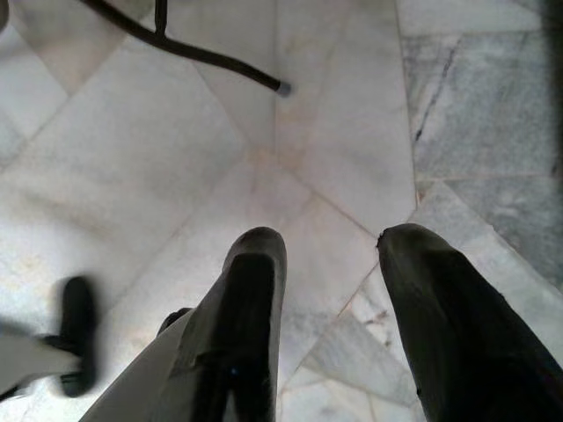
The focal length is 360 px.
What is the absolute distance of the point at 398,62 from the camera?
692mm

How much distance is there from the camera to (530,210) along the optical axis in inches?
26.30

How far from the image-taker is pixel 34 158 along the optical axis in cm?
65.7

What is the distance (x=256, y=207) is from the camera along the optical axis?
65.3 centimetres

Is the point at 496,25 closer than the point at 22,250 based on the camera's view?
No

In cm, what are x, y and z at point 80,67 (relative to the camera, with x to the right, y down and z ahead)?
(-38.3, -26.8, 67.6)

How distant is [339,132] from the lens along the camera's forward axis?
0.67 metres

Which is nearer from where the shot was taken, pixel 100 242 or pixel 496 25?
pixel 100 242

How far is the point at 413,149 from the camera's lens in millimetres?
673

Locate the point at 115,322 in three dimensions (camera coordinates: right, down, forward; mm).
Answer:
(-292, 203, 627)

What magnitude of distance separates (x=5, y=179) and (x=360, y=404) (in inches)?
29.85

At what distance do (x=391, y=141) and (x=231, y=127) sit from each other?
0.30 m

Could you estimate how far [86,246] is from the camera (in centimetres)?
64.1

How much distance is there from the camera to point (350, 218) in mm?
655

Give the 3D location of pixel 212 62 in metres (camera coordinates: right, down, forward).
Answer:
(-0.111, -0.234, 0.573)

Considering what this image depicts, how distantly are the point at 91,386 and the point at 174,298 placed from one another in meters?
0.20

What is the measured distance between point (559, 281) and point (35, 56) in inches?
42.10

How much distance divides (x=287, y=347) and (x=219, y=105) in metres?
0.46

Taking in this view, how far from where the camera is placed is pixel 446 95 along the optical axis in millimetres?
689

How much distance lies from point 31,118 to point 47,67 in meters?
0.10

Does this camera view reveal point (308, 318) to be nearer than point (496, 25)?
Yes
